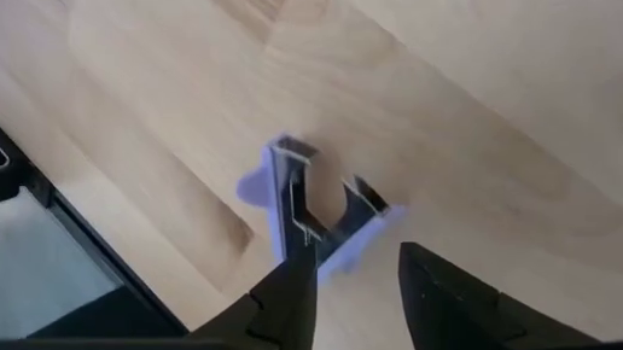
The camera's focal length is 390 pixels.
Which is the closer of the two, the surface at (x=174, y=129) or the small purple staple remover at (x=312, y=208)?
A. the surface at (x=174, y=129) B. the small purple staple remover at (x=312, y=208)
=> B
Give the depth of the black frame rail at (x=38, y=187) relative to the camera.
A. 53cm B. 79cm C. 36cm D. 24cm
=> D
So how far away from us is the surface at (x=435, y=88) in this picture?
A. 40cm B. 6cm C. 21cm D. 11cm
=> D
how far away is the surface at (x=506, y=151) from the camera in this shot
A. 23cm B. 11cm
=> B
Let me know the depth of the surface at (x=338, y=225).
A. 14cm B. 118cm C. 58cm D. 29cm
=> A
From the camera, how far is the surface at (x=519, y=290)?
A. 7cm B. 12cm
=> B
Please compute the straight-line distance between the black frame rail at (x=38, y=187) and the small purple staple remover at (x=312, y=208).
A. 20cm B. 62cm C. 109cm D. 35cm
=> A
